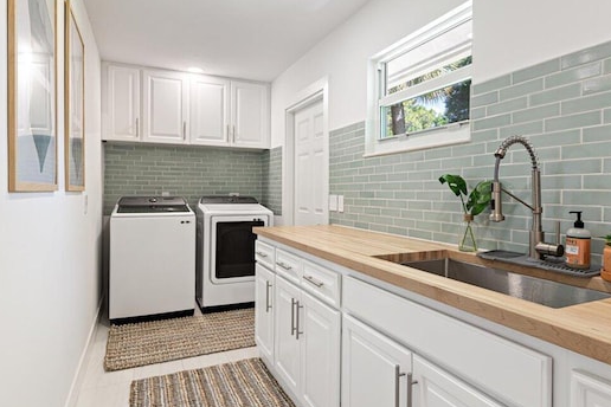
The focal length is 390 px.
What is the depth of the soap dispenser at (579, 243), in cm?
123.6
